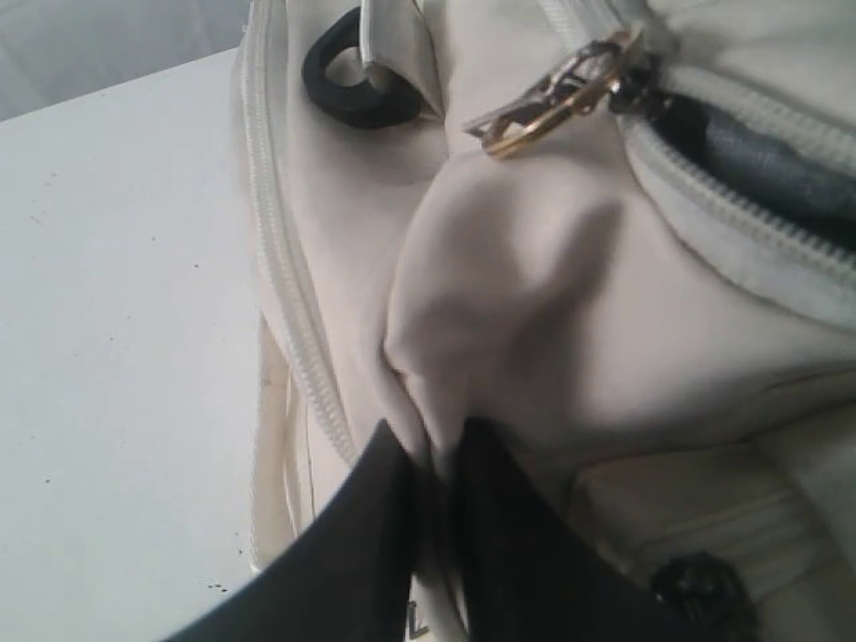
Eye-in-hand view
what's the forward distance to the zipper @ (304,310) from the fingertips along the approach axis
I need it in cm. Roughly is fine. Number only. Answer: 2
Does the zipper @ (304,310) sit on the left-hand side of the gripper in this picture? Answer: yes
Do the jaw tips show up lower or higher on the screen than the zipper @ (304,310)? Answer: lower
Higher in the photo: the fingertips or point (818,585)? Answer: the fingertips
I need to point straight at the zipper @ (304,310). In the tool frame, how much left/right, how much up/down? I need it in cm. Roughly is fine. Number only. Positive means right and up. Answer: -3, 2
